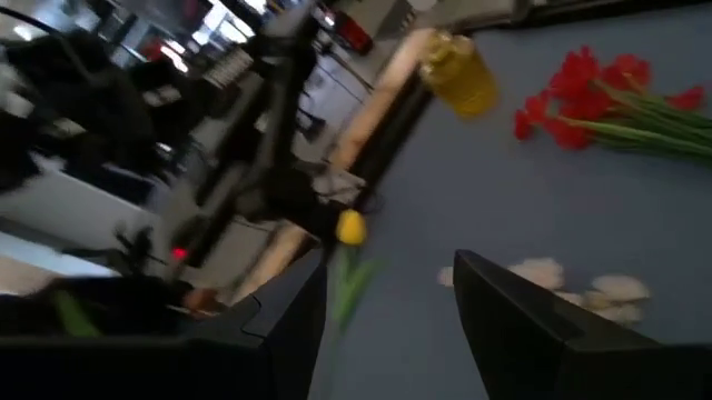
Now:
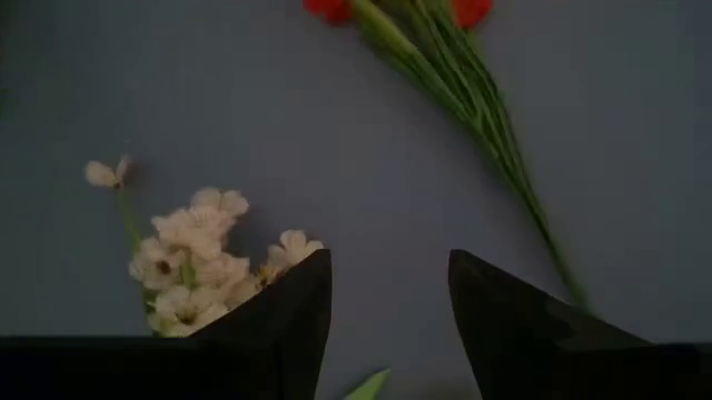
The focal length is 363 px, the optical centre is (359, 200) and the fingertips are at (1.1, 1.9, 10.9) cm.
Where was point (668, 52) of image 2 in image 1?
out of view
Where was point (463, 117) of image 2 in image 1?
out of view
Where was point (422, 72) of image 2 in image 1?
[669, 144]
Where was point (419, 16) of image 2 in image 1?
[640, 113]
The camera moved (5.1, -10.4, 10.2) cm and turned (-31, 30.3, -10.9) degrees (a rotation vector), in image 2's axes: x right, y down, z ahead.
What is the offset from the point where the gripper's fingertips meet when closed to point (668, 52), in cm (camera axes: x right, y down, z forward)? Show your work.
Same point in image 1: out of view, so can't triangulate
Depth by eye ≈ 18.8 cm
Right of the camera ≈ 16.2 cm
Down from the camera ≈ -7.8 cm
From the fingertips = (right, down, depth) - fingertips = (16.2, -7.8, 18.8) - (1.1, 1.9, 10.9) = (15.1, -9.7, 7.9) cm
Would the fingertips close on that exact spot? no
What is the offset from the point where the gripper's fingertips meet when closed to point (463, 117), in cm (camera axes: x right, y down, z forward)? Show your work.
Same point in image 1: out of view, so can't triangulate
Depth by eye ≈ 19.3 cm
Right of the camera = (x - centre x) * depth / focal length = (463 - 359) * 19.3 / 363 = 5.5 cm
Down from the camera = (y - centre y) * depth / focal length = (117 - 200) * 19.3 / 363 = -4.4 cm
From the fingertips = (right, down, depth) - fingertips = (5.5, -4.4, 19.3) - (1.1, 1.9, 10.9) = (4.4, -6.3, 8.4) cm
Would the fingertips close on that exact spot? no
